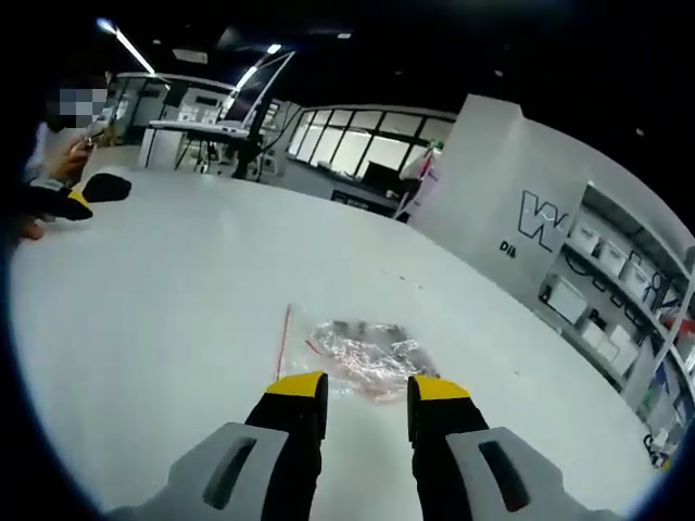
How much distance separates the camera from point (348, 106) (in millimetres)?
4199

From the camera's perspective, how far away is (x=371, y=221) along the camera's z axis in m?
0.69

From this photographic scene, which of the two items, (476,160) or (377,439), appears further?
(476,160)

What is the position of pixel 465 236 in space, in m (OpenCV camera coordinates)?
(1.137, -0.389, 2.315)

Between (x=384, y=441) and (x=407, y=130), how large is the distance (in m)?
4.15

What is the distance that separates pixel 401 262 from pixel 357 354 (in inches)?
11.60

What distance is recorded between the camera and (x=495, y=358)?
0.25 m

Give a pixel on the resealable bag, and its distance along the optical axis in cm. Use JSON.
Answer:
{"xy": [364, 356], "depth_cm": 17.4}

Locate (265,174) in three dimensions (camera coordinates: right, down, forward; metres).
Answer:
(-1.581, -1.608, 3.309)

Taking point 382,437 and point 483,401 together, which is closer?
point 382,437

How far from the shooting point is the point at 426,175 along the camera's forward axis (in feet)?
7.55

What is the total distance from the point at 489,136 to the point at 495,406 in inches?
109.51

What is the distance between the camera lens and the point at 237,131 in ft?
1.36

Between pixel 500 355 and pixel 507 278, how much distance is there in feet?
7.58

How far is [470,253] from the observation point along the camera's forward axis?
2.32 m

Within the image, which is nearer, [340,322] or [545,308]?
[340,322]

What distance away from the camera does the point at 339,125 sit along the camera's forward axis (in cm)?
443.8

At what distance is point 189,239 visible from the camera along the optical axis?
0.20 meters
